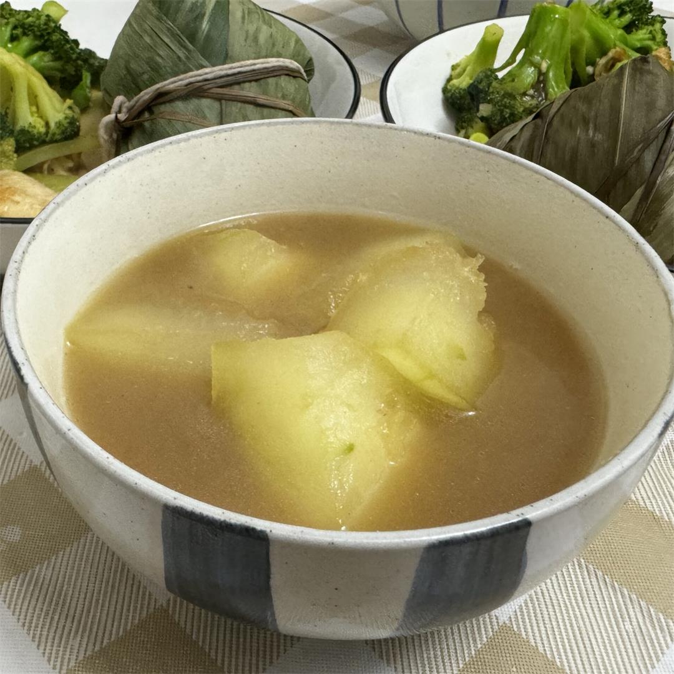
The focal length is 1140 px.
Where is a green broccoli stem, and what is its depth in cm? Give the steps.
Pixel: (56, 151)
Endpoints: (16, 162), (98, 140)
Span in pixels = √((98 − 16)² + (162 − 140)²) = 85 px
True span ≈ 2.8 cm
Distance = focal length × true span ÷ span in pixels = 1140 × 2.8 ÷ 85 = 37.6 cm
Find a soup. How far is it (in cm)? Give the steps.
Pixel: (331, 367)
Endpoints: (68, 342), (601, 407)
Span in pixels = √((601 − 68)² + (407 − 342)²) = 537 px
True span ≈ 11.3 cm
Distance = focal length × true span ÷ span in pixels = 1140 × 11.3 ÷ 537 = 24.0 cm
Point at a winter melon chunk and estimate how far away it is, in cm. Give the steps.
Pixel: (160, 336)
Endpoints: (65, 337), (278, 331)
Span in pixels = √((278 − 65)² + (337 − 331)²) = 213 px
True span ≈ 4.7 cm
Distance = focal length × true span ÷ span in pixels = 1140 × 4.7 ÷ 213 = 25.2 cm
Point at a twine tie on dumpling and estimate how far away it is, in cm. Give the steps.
Pixel: (197, 89)
Endpoints: (100, 123), (301, 67)
Span in pixels = √((301 − 100)² + (123 − 67)²) = 209 px
True span ≈ 6.4 cm
Distance = focal length × true span ÷ span in pixels = 1140 × 6.4 ÷ 209 = 34.9 cm
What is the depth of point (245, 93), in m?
0.36
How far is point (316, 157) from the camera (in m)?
0.28
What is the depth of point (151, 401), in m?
0.24
